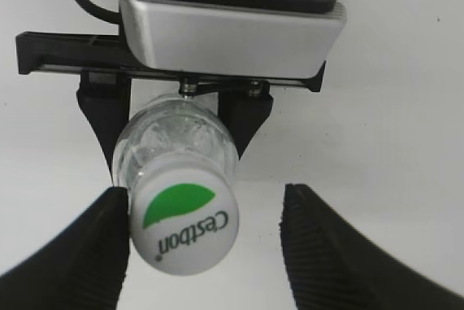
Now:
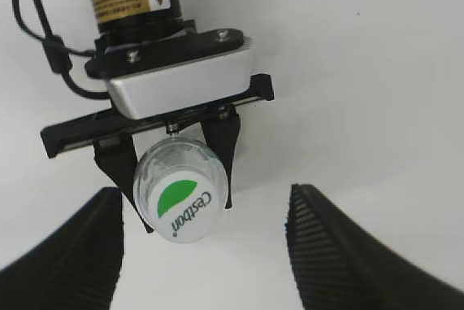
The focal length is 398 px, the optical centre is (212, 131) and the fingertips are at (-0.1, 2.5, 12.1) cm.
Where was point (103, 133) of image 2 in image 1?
[98, 65]
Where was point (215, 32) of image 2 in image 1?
out of view
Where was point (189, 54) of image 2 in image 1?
out of view
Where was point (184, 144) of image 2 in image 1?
[199, 118]
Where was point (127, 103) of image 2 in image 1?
[145, 40]
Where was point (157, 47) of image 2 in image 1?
out of view
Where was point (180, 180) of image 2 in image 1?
[190, 183]
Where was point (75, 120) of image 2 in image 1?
[65, 36]
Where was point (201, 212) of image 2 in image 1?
[206, 239]
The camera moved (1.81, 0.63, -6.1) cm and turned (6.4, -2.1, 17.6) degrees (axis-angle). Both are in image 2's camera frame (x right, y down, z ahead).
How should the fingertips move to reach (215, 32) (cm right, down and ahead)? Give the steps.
Match in image 1: out of view, so can't triangulate
Depth ≈ 20.0 cm
Right of the camera = (x − centre x) × depth / focal length = (215 − 212) × 20.0 / 398 = 0.2 cm
Down from the camera = (y − centre y) × depth / focal length = (32 − 131) × 20.0 / 398 = -5.0 cm
Offset = (right, down, depth) − fingertips = (0.2, -5.0, 20.0) − (-0.1, 2.5, 12.1) = (0.3, -7.5, 7.9) cm
Between the fingers? no
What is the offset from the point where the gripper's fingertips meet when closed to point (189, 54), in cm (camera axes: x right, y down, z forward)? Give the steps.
Match in image 1: out of view, so can't triangulate
Depth ≈ 18.9 cm
Right of the camera = (x − centre x) × depth / focal length = (189 − 212) × 18.9 / 398 = -1.1 cm
Down from the camera = (y − centre y) × depth / focal length = (54 − 131) × 18.9 / 398 = -3.7 cm
Offset = (right, down, depth) − fingertips = (-1.1, -3.7, 18.9) − (-0.1, 2.5, 12.1) = (-1.0, -6.2, 6.8) cm
Between the fingers? no
